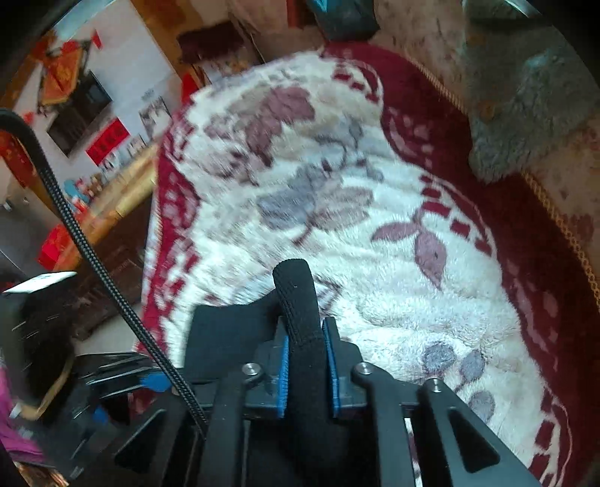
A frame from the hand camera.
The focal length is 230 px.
Point (180,326) is at a depth of 19.1 cm.
The depth of point (257,401) is 6.7 cm.
In this image, the depth of point (473,292) is roughly 14.0 cm.
Of the pair point (457,100) and point (462,430), the one farther out is point (457,100).
A string stretched from point (267,239) to point (257,401) would measure 17.1 cm.
